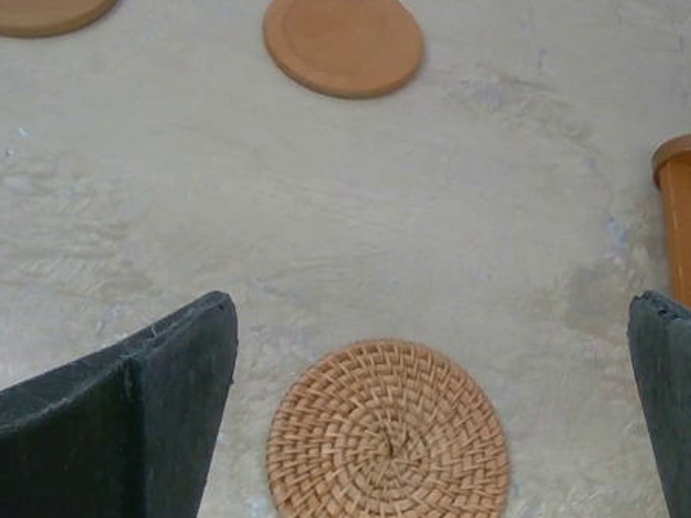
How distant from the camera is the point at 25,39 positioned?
356mm

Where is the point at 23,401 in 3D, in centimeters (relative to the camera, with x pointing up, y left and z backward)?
(-1.8, 4.1, -9.3)

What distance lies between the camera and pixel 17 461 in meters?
0.079

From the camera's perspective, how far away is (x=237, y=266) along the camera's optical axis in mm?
309

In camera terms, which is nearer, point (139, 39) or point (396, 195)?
point (396, 195)

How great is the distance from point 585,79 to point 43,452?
0.388 meters

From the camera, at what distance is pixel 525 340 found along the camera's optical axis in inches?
12.11

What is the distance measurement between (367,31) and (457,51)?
56 millimetres

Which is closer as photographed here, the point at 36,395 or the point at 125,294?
the point at 36,395

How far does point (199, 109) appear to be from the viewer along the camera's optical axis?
34.8cm

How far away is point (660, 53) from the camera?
1.376ft

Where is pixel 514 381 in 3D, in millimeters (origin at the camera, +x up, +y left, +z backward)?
(-56, -77, -297)

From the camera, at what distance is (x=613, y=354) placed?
0.310m

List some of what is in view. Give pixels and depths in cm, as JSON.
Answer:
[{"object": "woven coaster", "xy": [388, 466], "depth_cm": 26.8}]

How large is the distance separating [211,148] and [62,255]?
0.084m

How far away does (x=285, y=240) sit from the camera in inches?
12.53

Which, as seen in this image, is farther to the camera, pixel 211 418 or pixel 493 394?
pixel 493 394

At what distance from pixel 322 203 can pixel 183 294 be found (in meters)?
0.077
